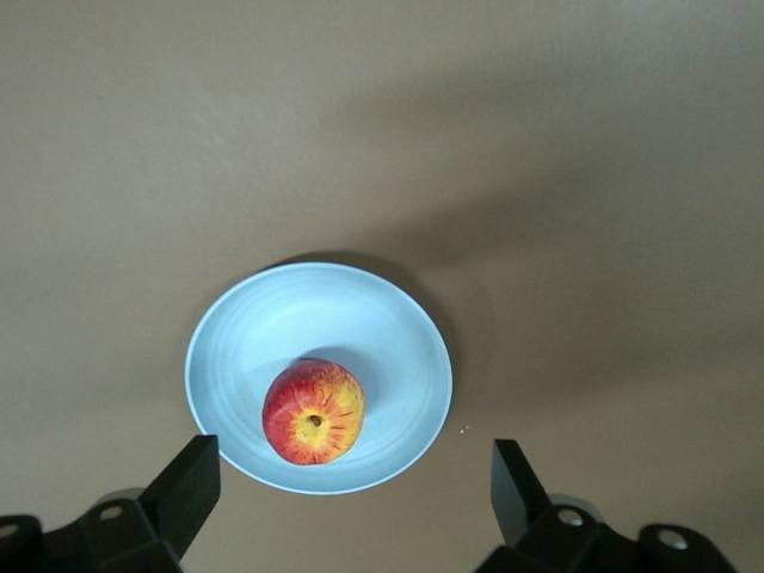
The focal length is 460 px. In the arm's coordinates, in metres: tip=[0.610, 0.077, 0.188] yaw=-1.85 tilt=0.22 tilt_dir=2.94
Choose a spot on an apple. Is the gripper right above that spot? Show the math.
Apple: pixel (314, 405)
Where the gripper would land: (366, 300)
Error right in the image: about -0.036 m
Error up in the image: about -0.055 m
Image right, in the arm's axes = (cos(yaw), sin(yaw)) = (cos(-1.85), sin(-1.85)) = (-0.276, -0.961)
Image up, in the arm's axes = (-sin(yaw), cos(yaw)) = (0.961, -0.276)
Move = error right * image right + error up * image up = -0.036 * (-0.276, -0.961) + (-0.055) * (0.961, -0.276) = (-0.043, 0.050) m
New position = tip + move = (0.610, 0.077) + (-0.043, 0.050) = (0.567, 0.127) m
Distance to move = sqrt((-0.043)^2 + 0.050^2) = 0.066 m
Lined up (within 0.02 m)? 0.066 >= 0.02, so no
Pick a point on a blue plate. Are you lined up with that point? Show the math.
Blue plate: pixel (338, 313)
Where the gripper would land: (366, 300)
Error right in the image: about -0.022 m
Error up in the image: about -0.010 m
Image right, in the arm's axes = (cos(yaw), sin(yaw)) = (cos(-1.85), sin(-1.85)) = (-0.276, -0.961)
Image up, in the arm's axes = (-sin(yaw), cos(yaw)) = (0.961, -0.276)
Move = error right * image right + error up * image up = -0.022 * (-0.276, -0.961) + (-0.010) * (0.961, -0.276) = (-0.004, 0.024) m
New position = tip + move = (0.610, 0.077) + (-0.004, 0.024) = (0.606, 0.101) m
Distance to move = sqrt((-0.004)^2 + 0.024^2) = 0.024 m
Lined up (within 0.02 m)? 0.024 >= 0.02, so no
